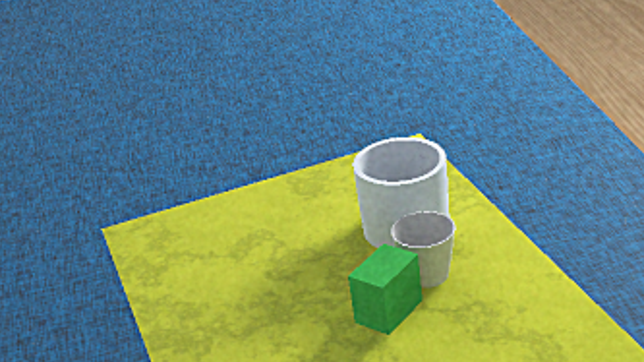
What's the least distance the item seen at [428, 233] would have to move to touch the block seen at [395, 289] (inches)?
0.2
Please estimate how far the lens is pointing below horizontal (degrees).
31
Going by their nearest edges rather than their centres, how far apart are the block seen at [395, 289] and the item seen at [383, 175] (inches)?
1.9
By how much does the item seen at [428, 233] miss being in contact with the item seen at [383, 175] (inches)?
0.4
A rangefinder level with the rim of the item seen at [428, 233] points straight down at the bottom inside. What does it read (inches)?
1.5
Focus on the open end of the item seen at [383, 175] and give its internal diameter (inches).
2.7
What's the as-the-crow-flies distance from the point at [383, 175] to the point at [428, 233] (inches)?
3.4
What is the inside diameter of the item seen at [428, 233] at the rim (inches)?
1.9
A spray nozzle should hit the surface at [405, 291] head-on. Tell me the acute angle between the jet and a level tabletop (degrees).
0
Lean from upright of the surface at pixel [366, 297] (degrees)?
0
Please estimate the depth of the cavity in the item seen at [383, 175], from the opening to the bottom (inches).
2.4
